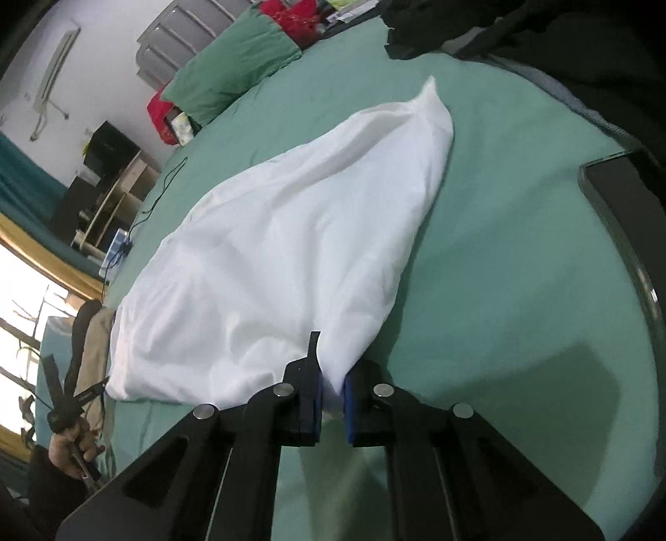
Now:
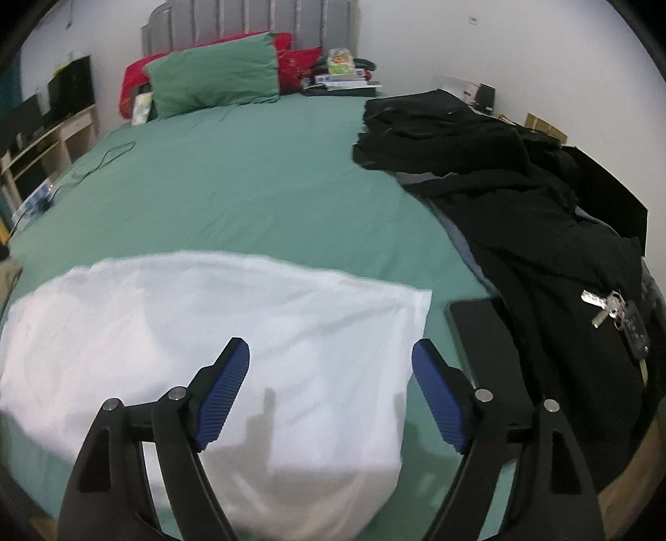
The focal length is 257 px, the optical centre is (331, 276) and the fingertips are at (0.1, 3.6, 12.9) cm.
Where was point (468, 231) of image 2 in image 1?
[554, 70]
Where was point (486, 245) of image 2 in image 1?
[589, 80]
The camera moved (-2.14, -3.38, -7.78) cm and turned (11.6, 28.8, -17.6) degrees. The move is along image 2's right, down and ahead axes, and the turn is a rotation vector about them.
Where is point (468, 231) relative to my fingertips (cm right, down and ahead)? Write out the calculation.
Same point in image 1: (554, 70)
Lens distortion: too large to triangulate
Depth: about 28.2 cm
Right of the camera: about 16.8 cm
Down from the camera: about -5.5 cm
From the fingertips = (right, down, depth) - fingertips = (16.8, -5.5, 28.2) - (0.1, 3.6, 12.9) = (16.7, -9.1, 15.3) cm
Between the fingers? no
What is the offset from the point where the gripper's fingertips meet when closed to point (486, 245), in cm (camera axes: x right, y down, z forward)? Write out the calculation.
Same point in image 1: (589, 80)
Lens distortion: too large to triangulate
Depth: about 26.0 cm
Right of the camera: about 18.1 cm
Down from the camera: about -3.5 cm
From the fingertips = (right, down, depth) - fingertips = (18.1, -3.5, 26.0) - (0.1, 3.6, 12.9) = (18.0, -7.1, 13.1) cm
Between the fingers? no
